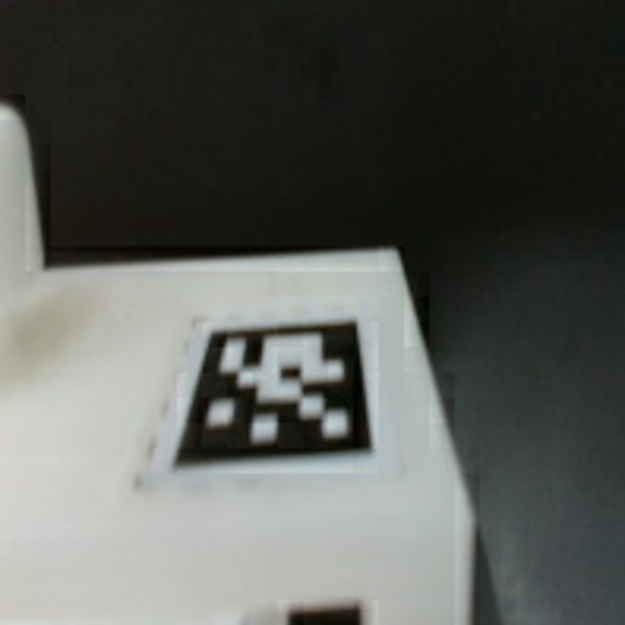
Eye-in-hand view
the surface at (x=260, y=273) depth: 0.095 metres.
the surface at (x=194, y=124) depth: 0.092 metres.
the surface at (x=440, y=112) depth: 0.089 metres.
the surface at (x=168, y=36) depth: 0.089 metres.
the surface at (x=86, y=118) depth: 0.093 metres.
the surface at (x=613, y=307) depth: 0.094 metres.
